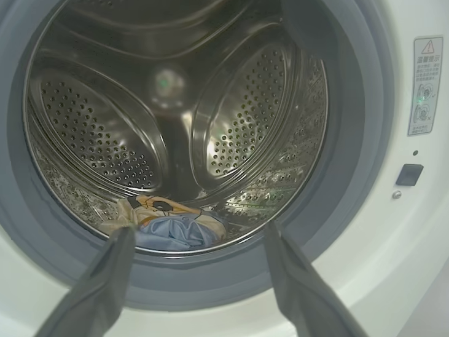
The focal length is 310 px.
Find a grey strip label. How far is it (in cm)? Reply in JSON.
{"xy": [427, 85], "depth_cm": 23.3}
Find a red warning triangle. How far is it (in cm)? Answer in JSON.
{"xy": [428, 47], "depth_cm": 21.7}
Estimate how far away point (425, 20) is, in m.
0.21
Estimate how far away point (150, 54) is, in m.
0.47
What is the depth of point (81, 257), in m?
0.27
